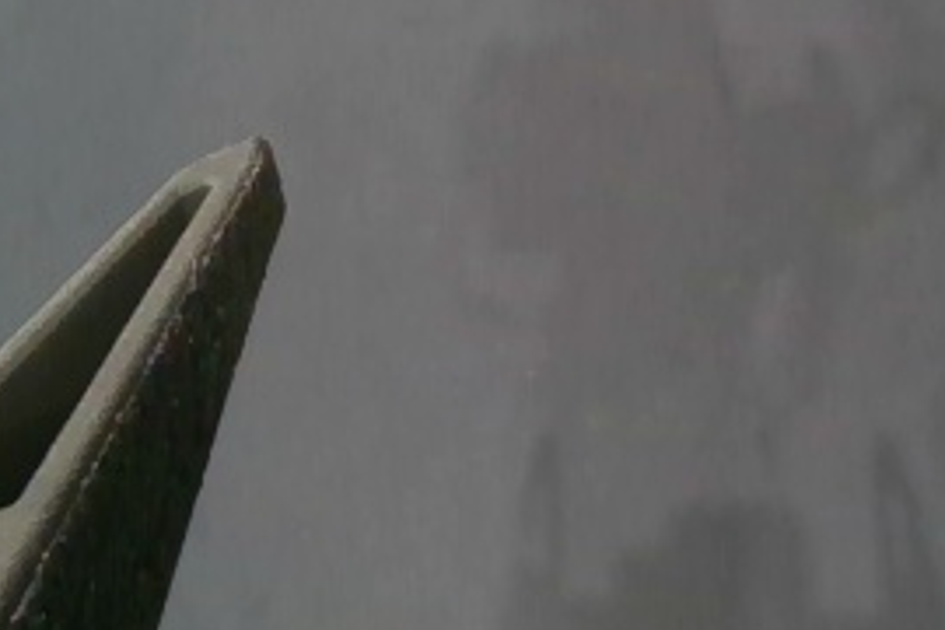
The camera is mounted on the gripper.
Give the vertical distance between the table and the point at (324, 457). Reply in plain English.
The point at (324, 457) is 0.0cm above the table.
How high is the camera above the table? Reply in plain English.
The lens's height over the table is 36.8cm.
